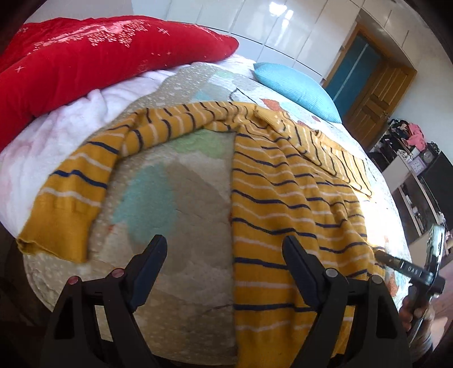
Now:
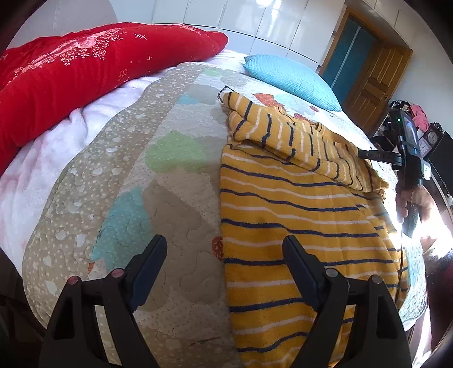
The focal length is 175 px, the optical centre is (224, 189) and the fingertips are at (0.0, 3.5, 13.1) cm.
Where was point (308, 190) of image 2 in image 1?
[305, 180]
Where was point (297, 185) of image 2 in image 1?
[297, 175]
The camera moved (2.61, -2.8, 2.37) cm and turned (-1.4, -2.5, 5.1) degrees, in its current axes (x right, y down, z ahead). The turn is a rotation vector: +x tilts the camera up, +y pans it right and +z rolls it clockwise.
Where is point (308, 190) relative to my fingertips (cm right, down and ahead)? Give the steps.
In image 1: (305, 180)
Lens distortion: too large to triangulate
Estimated depth: about 22.9 cm
Right of the camera: about 11.9 cm
Down from the camera: about 0.2 cm
From the fingertips = (right, down, depth) - fingertips = (11.9, 0.2, 22.9) - (0.0, 3.5, 13.1) = (11.9, -3.3, 9.8) cm
If I closed now, would that point be between the fingertips? no
